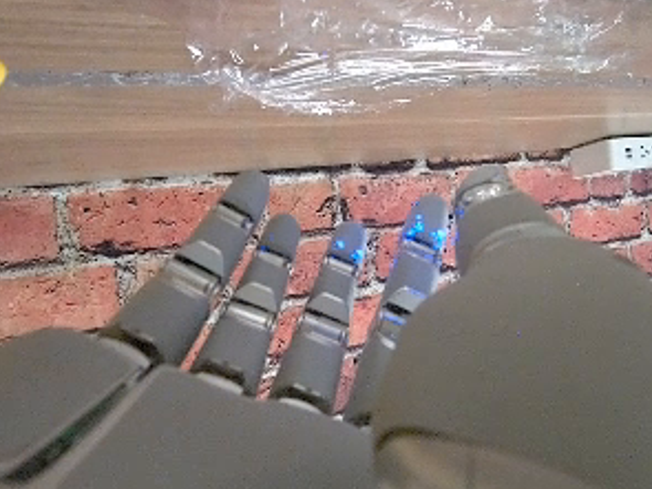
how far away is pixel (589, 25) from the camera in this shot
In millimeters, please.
288 mm.
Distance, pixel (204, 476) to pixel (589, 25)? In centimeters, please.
31.7 cm.
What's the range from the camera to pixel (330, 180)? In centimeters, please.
61.4 cm.
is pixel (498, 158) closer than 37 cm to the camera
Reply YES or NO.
NO.
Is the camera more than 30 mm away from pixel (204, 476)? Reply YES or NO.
YES.
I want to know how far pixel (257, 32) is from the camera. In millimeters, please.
238 mm.
